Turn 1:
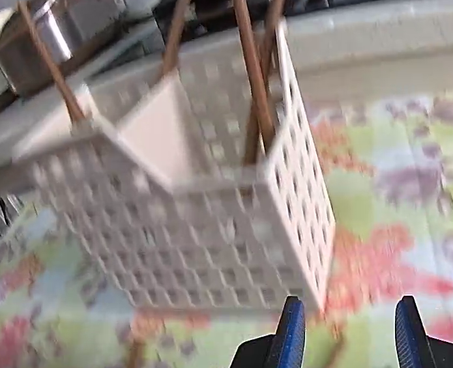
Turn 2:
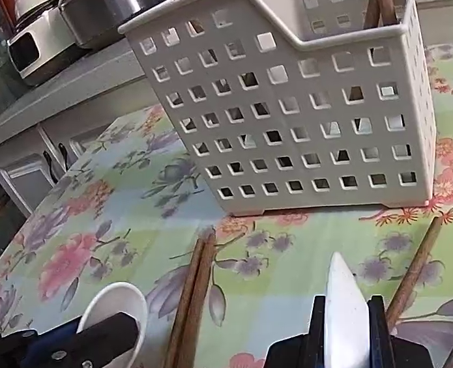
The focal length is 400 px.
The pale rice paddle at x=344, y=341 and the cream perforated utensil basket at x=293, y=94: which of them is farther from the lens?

The cream perforated utensil basket

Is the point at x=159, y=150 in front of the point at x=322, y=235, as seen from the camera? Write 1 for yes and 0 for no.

0

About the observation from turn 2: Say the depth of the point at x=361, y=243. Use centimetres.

Around 21.0cm

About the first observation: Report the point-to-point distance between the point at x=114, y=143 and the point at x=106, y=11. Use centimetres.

Around 81.0cm

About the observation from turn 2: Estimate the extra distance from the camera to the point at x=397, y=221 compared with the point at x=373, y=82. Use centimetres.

Around 3.8cm

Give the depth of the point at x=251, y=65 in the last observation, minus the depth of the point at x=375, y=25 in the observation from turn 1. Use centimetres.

-14.3cm

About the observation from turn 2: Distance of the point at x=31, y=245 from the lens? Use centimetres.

Around 42.9cm

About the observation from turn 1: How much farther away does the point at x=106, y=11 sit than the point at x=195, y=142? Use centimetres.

Around 59.9cm

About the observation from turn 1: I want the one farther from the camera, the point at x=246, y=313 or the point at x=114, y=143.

The point at x=246, y=313

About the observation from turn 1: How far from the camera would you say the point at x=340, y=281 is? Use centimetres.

Around 23.8cm

